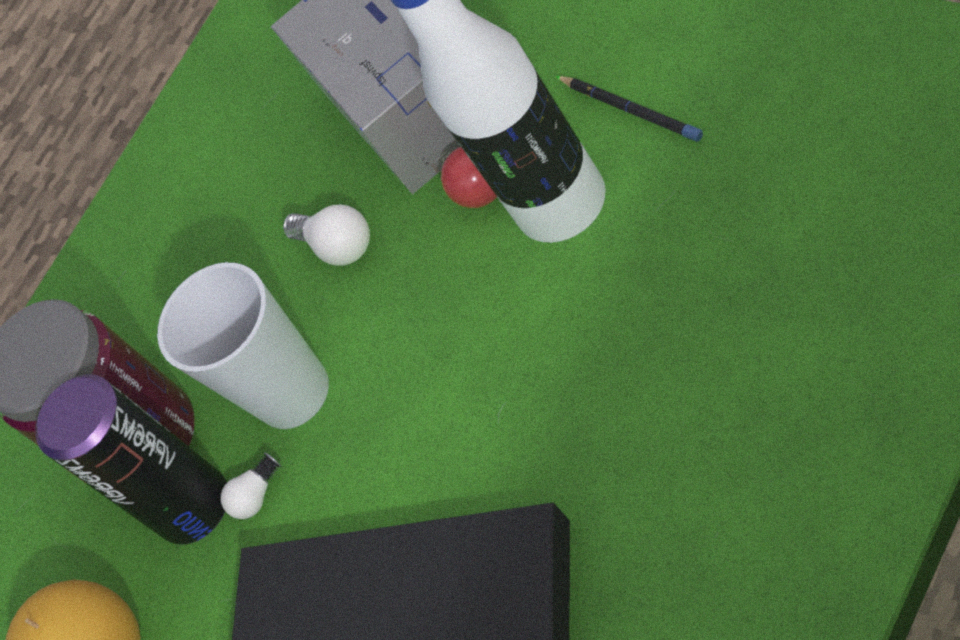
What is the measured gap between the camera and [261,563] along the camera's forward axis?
1.030 metres

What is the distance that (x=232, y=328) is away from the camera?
3.587 feet

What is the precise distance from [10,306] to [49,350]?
4.071 feet

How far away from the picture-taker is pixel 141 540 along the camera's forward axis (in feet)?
3.636

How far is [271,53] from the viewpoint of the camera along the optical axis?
1274 millimetres

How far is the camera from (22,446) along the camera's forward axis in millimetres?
1186

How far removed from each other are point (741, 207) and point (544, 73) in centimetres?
18.4

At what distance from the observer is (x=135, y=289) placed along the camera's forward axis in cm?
121.4

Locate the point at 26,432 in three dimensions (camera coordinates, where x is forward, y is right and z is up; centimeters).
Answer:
(105.1, -26.7, -6.6)

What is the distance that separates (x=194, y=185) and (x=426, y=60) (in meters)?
0.322

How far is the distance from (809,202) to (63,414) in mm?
442

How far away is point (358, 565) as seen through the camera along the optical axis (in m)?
1.003

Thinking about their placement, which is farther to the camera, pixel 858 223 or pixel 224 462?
pixel 224 462

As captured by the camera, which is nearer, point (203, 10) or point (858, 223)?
point (858, 223)

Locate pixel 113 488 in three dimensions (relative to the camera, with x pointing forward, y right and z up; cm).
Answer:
(102.0, -20.9, -9.6)

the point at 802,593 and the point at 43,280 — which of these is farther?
the point at 43,280

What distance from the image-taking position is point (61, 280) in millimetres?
1247
